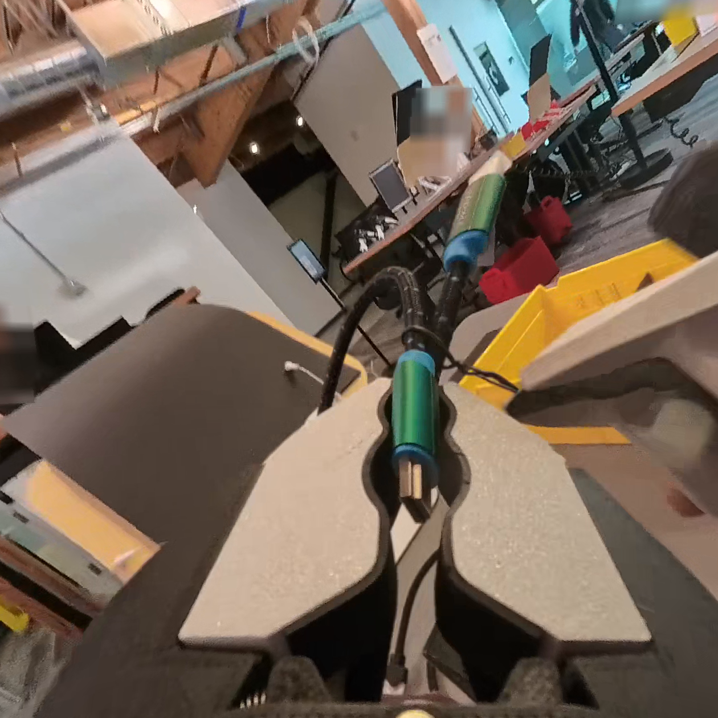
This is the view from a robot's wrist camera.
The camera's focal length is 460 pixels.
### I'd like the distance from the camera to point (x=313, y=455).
about 97 mm

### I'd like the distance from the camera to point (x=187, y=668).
about 58 mm

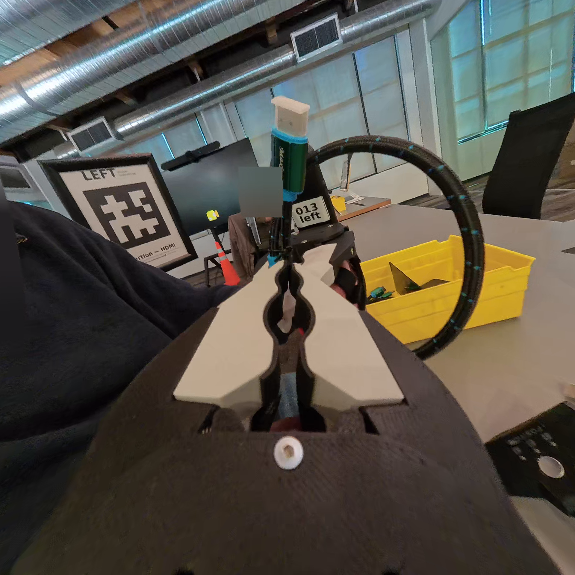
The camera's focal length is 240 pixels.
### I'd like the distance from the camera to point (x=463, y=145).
about 4381 mm

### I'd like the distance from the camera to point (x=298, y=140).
about 104 mm

